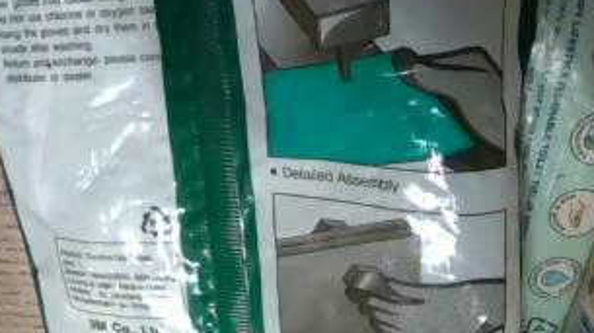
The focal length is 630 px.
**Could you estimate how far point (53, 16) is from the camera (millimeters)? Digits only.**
140

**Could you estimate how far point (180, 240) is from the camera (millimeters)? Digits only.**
153

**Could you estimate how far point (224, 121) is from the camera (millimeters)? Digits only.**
138

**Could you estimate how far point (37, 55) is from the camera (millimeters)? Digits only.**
145

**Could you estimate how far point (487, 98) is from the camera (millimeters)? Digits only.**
126

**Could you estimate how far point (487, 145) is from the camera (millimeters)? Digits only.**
129

